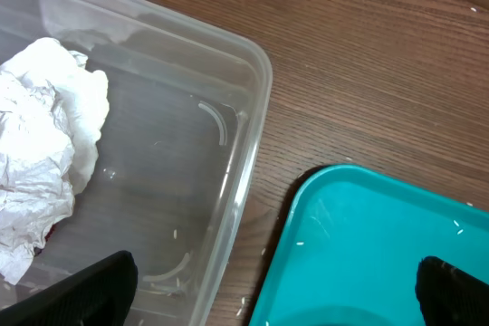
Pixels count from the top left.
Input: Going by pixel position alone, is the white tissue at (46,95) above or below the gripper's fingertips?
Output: above
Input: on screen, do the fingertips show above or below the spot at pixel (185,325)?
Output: above
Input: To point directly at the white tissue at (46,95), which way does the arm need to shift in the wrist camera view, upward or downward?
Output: up
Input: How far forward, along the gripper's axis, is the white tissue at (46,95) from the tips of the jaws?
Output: ~4.5 inches
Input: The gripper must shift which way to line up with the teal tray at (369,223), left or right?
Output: right
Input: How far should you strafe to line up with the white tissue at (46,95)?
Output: left by 5.8 inches
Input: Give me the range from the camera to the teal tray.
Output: ~10.3 inches
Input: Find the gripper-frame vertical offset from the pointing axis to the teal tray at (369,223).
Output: down by 3.5 inches
